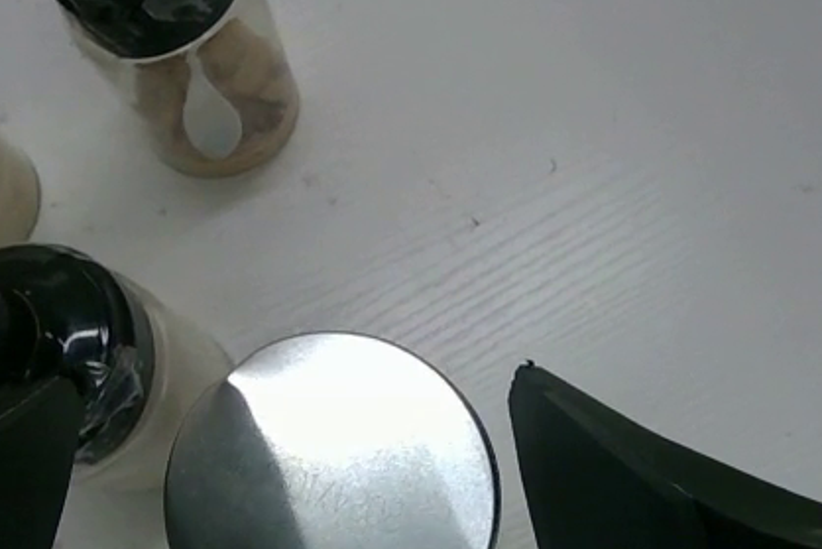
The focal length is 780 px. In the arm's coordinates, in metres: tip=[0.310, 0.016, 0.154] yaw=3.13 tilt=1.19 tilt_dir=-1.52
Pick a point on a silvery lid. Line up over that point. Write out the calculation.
Silvery lid: at (335, 475)
Going straight down, the gripper lands at: (292, 390)
Gap right in the image ≈ 0.009 m
Gap up in the image ≈ -0.017 m
Image right, in the arm's axes = (cos(yaw), sin(yaw)) = (cos(3.13), sin(3.13)) = (-1.000, 0.012)
Image up, in the arm's axes = (-sin(yaw), cos(yaw)) = (-0.012, -1.000)
Move = gap right × image right + gap up × image up = 0.009 × (-1.000, 0.012) + (-0.017) × (-0.012, -1.000) = (-0.009, 0.017) m
Goal = tip + move = (0.310, 0.016) + (-0.009, 0.017) = (0.301, 0.033) m
Distance to move = √((-0.009)² + 0.017²) = 0.019 m
Already lined up (within 0.02 m)? 0.019 < 0.02, so yes
